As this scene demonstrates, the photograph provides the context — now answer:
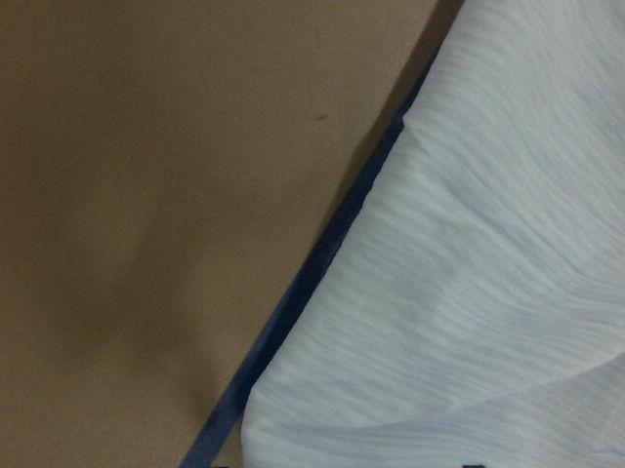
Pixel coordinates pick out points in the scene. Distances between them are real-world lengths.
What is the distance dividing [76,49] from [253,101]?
55 millimetres

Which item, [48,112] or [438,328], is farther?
[438,328]

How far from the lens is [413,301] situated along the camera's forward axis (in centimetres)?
16.8

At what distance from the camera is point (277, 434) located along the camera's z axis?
6.05 inches

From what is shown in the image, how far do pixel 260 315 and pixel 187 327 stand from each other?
0.026 meters

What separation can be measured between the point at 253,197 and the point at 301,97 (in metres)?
0.039

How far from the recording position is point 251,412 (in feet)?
0.507

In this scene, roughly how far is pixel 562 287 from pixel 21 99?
0.208 meters

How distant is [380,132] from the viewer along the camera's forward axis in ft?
0.557

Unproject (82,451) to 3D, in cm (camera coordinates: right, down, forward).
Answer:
(-7.6, 7.1, 14.9)

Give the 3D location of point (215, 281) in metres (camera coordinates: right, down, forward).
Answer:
(-0.034, 0.015, 0.157)

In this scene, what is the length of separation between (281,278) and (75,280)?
6.7cm

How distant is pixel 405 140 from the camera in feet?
0.526

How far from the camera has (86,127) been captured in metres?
0.139

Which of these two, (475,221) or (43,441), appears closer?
(43,441)

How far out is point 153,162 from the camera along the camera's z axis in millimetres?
147

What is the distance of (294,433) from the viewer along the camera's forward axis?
15.5cm

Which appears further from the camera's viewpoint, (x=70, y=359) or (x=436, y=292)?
(x=436, y=292)

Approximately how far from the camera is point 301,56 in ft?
0.517

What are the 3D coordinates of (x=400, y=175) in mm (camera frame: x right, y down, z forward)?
(31, -21, 160)

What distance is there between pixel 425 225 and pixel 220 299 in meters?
0.078
